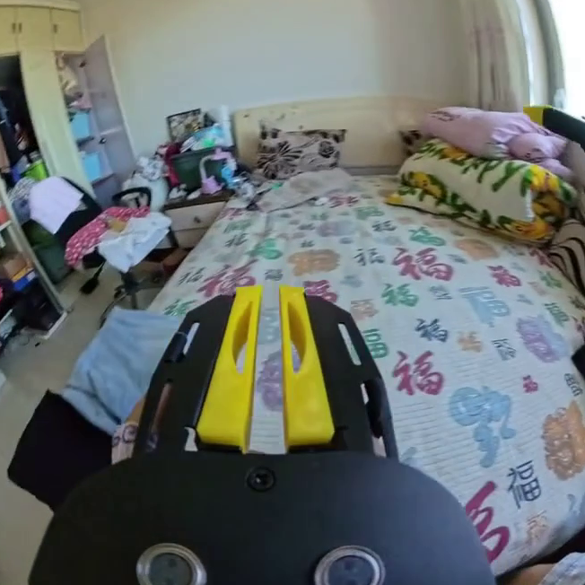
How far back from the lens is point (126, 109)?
139.9 cm
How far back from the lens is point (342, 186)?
123.6 cm
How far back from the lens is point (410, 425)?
34.5 cm
